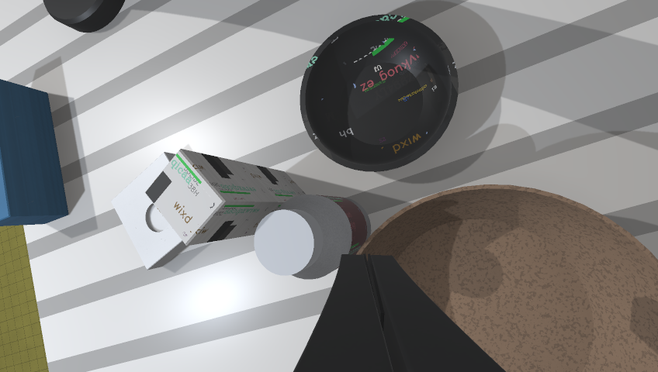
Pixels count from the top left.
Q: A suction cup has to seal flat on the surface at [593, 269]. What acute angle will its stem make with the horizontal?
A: 22 degrees.
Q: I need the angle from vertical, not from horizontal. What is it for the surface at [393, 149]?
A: 52 degrees.
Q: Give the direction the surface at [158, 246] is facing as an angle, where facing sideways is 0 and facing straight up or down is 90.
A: 90 degrees.
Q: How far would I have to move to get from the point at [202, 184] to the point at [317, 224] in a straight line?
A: 5.5 cm.
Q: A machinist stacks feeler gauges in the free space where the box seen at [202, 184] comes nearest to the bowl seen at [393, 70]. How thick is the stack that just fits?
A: 3.4 cm.
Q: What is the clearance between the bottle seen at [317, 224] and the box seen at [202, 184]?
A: 0.4 cm.
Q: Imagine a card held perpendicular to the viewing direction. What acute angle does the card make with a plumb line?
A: 73 degrees.
